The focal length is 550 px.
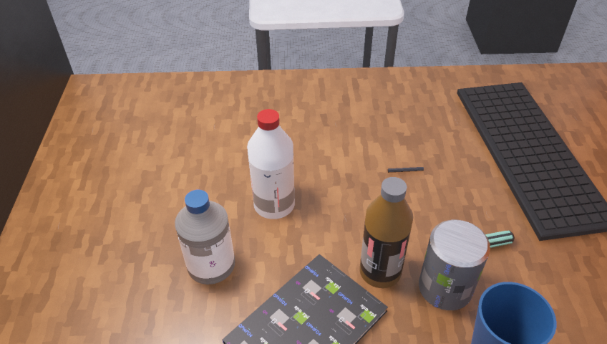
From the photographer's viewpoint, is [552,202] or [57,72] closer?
[552,202]

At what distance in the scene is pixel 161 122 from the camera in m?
1.019

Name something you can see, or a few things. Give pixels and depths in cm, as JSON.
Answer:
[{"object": "book", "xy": [312, 310], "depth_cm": 73.7}, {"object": "bottle", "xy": [271, 167], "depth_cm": 77.7}, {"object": "keyboard", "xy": [535, 162], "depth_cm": 91.7}]

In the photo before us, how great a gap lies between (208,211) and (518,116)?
0.604 meters

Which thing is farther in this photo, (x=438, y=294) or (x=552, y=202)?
(x=552, y=202)

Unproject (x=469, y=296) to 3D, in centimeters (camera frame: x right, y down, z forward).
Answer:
(22.0, 16.4, 73.2)

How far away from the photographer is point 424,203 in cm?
88.0

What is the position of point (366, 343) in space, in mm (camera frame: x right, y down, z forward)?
(81, 221, 715)

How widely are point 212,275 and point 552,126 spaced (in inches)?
25.46

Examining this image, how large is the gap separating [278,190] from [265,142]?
8.7 centimetres

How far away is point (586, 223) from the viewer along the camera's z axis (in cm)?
82.8

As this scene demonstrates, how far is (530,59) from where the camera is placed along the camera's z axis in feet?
7.180

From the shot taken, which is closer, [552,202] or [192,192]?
[192,192]

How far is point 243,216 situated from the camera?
864 mm

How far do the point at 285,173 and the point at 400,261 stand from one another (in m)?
0.203

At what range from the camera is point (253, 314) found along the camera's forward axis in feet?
2.407

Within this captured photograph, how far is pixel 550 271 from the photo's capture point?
2.591 ft

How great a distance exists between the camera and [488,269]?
2.599ft
